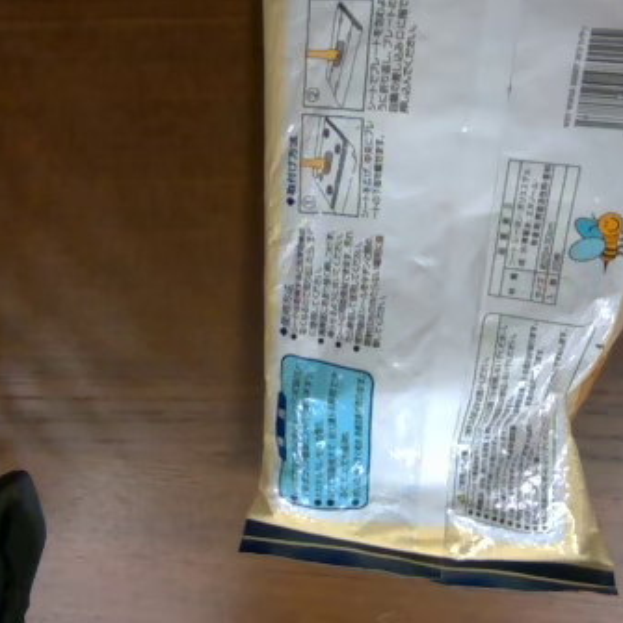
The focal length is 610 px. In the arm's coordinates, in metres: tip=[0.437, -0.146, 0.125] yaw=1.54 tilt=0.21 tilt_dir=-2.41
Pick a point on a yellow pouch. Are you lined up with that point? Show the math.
Yellow pouch: pixel (469, 272)
Spot straight below the gripper: (384, 301)
Offset right in the picture ≈ 0.026 m
Offset up in the picture ≈ 0.012 m
Picture right, in the arm's axes = (cos(yaw), sin(yaw)) = (cos(1.54), sin(1.54)) = (0.031, 1.000)
Picture up, in the arm's axes = (-sin(yaw), cos(yaw)) = (-1.000, 0.031)
Move = offset right * picture right + offset up * picture up = 0.026 * (0.031, 1.000) + 0.012 * (-1.000, 0.031) = (-0.011, 0.026) m
Target = tip + move = (0.437, -0.146) + (-0.011, 0.026) = (0.426, -0.120) m
Length of the move = sqrt((-0.011)^2 + 0.026^2) = 0.028 m
Lined up (within 0.02 m)? 0.028 >= 0.02, so no
